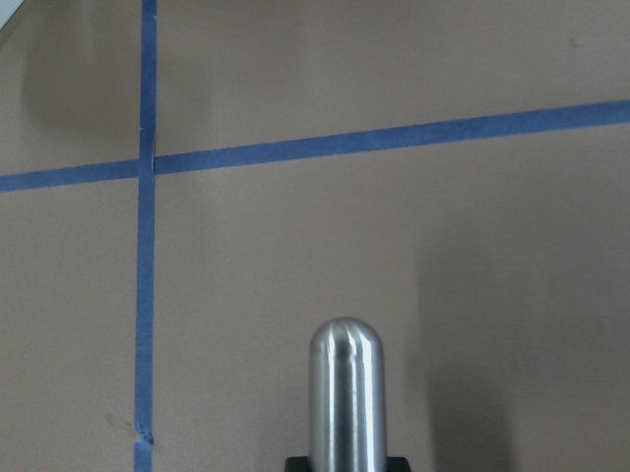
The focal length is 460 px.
[request] depth from camera for the surface at [565, 299]
A. 9.4 cm
B. 18.0 cm
[reply] B
[request] what is distance of the surface at [189, 78] to the camera
A. 23.9 cm
B. 36.6 cm
[reply] A
[request] Which is further into the scene, the surface at [447, 457] or the surface at [43, 207]?
A. the surface at [447, 457]
B. the surface at [43, 207]
[reply] B
[request] What's the camera depth reading for the surface at [9, 138]?
A. 26.7 cm
B. 14.1 cm
C. 7.4 cm
[reply] A
[request] Camera-to-surface at [241, 423] range?
A. 10.8 cm
B. 75.5 cm
C. 39.5 cm
D. 20.6 cm
[reply] D
[request] Estimate the distance from the camera to the surface at [218, 133].
A. 23.0 cm
B. 12.4 cm
[reply] A
[request] Measure the surface at [241, 423] to the surface at [43, 207], straight line.
A. 16.2 cm
B. 25.7 cm
C. 40.7 cm
[reply] A
